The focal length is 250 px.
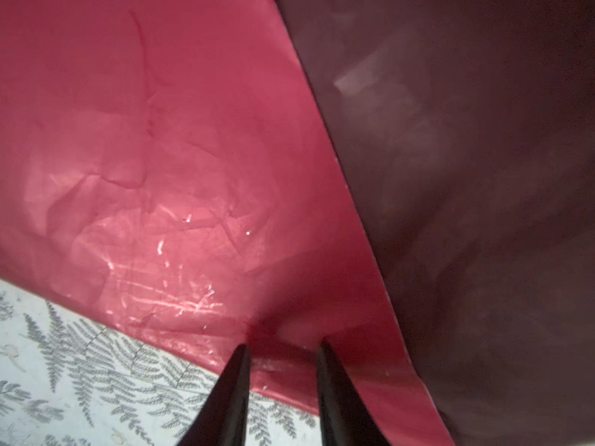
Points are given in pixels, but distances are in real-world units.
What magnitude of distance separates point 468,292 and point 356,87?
0.068m

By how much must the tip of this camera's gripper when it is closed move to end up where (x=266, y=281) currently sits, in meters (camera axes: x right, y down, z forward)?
(-0.005, -0.028, -0.004)

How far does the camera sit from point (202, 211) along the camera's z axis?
82 mm

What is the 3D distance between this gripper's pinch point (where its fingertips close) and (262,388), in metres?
0.024

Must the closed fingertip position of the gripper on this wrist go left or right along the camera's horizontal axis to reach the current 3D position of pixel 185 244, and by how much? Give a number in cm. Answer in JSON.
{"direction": "left", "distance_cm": 3.4}

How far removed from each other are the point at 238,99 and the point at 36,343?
0.159 m

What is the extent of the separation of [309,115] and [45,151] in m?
0.087

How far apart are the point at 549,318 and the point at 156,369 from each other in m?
0.151

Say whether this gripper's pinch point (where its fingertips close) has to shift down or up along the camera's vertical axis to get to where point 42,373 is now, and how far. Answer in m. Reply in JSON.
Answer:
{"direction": "down", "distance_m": 0.029}

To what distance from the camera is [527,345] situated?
0.085 meters

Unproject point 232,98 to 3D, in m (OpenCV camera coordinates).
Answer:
(-0.018, -0.033, 0.068)

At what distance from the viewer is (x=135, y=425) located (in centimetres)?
13.2

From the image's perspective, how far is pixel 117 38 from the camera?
0.065 metres

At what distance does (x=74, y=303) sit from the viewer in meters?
0.109

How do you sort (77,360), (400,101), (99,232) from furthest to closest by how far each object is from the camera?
(77,360)
(99,232)
(400,101)

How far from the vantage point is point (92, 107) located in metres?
0.071

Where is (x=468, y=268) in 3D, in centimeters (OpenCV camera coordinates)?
(5.2, 1.3, 8.0)

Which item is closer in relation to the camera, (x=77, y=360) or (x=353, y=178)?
(x=353, y=178)

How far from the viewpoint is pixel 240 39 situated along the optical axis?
64 mm

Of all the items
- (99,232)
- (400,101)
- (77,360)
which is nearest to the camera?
(400,101)

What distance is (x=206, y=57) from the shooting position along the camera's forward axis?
65 mm

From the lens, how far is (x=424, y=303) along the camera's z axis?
8.5cm

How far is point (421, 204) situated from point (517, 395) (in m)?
0.074

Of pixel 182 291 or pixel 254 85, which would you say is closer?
pixel 254 85

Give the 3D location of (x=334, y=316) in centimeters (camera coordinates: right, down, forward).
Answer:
(1.3, 3.1, 9.2)

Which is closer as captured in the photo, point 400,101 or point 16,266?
point 400,101
